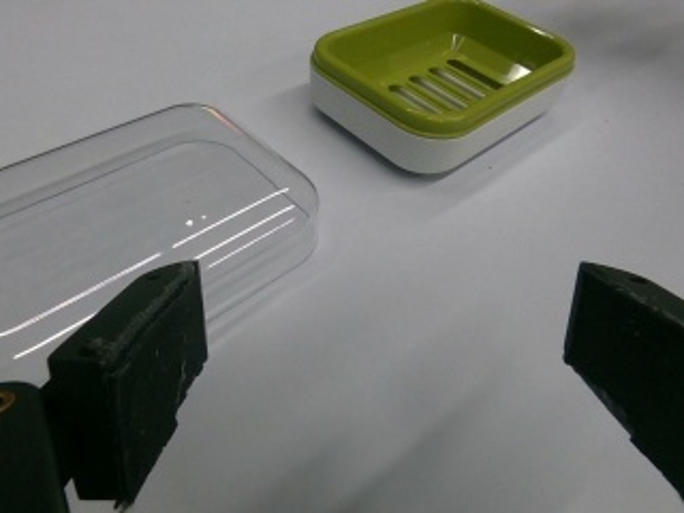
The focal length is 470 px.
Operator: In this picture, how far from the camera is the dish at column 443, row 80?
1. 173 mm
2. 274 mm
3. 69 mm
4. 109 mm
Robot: 2. 274 mm
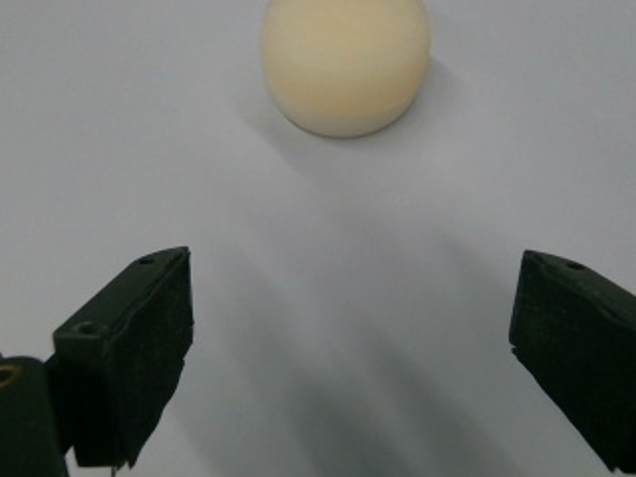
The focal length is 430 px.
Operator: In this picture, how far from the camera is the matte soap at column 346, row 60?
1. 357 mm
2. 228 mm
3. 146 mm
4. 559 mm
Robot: 3. 146 mm
